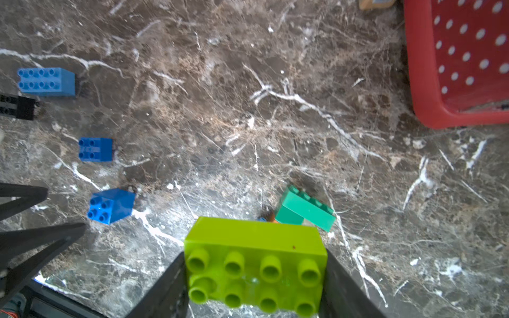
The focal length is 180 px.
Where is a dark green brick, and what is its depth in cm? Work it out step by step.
Position in the image: (306, 211)
Edges: (280, 200), (330, 229)
Span in pixels = sqrt((330 - 280)**2 + (229 - 200)**2) = 58 px
True span ~ 6.8 cm
Distance from the camera = focal length * true span / span in pixels = 180 * 6.8 / 58 = 21.1 cm
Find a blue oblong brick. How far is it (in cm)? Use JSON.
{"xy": [47, 81], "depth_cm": 25.5}
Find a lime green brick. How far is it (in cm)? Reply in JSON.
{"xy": [254, 237], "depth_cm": 8.4}
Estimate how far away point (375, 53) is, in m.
0.238
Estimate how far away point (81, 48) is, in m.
0.271
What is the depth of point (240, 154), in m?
0.256
